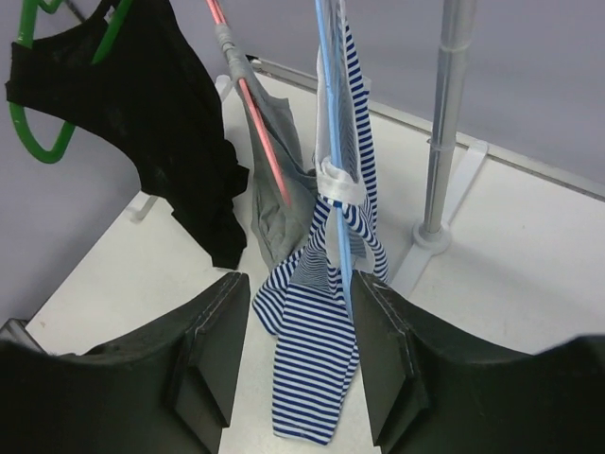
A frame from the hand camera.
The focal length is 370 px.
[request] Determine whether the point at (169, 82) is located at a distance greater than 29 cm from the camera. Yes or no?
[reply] Yes.
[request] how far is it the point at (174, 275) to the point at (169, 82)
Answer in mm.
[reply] 335 mm.
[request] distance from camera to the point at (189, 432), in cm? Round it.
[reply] 7 cm.
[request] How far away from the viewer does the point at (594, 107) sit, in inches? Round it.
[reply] 19 in.
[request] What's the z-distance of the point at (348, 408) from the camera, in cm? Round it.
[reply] 52 cm.
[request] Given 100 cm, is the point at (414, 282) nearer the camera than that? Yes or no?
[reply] Yes.
